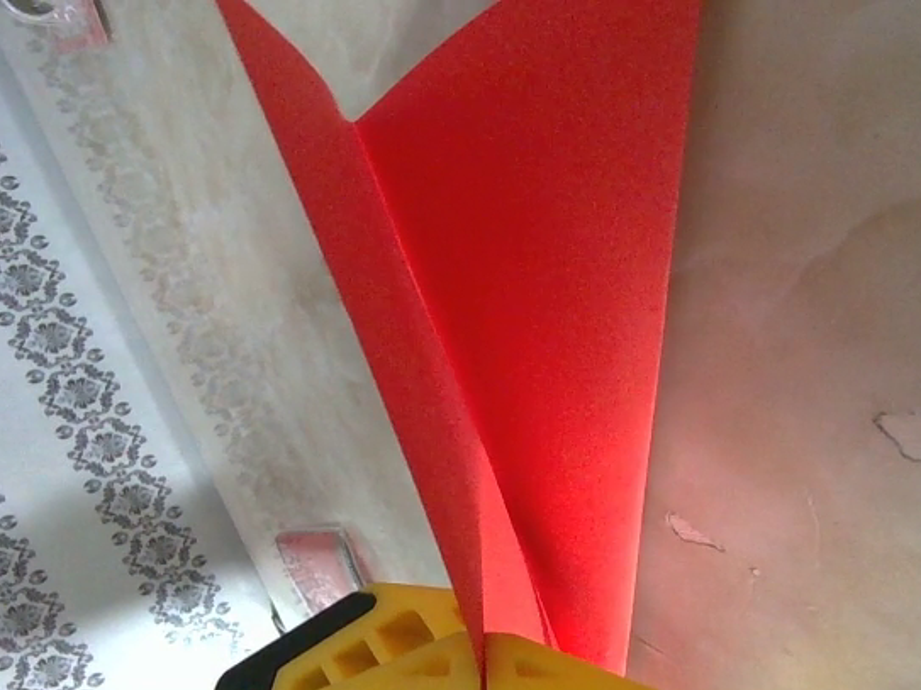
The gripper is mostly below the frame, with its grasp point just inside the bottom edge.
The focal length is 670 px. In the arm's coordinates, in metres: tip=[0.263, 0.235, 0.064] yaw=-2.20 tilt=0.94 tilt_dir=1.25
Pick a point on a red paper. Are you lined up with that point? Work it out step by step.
Red paper: at (491, 212)
Going straight down, the gripper lands at: (727, 490)
Gap right in the picture ≈ -0.058 m
Gap up in the picture ≈ 0.035 m
Picture right, in the arm's axes = (cos(yaw), sin(yaw)) = (cos(-2.20), sin(-2.20)) = (-0.589, -0.808)
Picture up, in the arm's axes = (-sin(yaw), cos(yaw)) = (0.808, -0.589)
Move = gap right × picture right + gap up × picture up = -0.058 × (-0.589, -0.808) + 0.035 × (0.808, -0.589) = (0.062, 0.026) m
Target = tip + move = (0.263, 0.235) + (0.062, 0.026) = (0.325, 0.261) m
Distance to move = √(0.062² + 0.026²) = 0.067 m
Lined up (within 0.02 m)? 0.067 ≥ 0.02, so no
